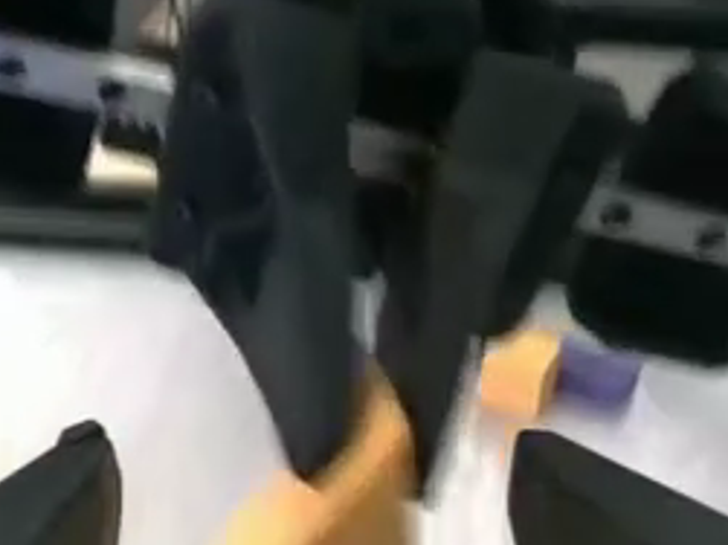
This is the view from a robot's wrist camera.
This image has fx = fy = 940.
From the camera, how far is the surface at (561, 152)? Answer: Roughly 16.2 cm from the viewpoint.
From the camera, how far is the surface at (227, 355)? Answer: Roughly 50.7 cm from the viewpoint.
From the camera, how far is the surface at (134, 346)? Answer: Roughly 50.9 cm from the viewpoint.
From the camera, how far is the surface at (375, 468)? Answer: Roughly 12.3 cm from the viewpoint.
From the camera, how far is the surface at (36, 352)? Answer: Roughly 50.1 cm from the viewpoint.
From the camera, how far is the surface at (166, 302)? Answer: Roughly 54.7 cm from the viewpoint.
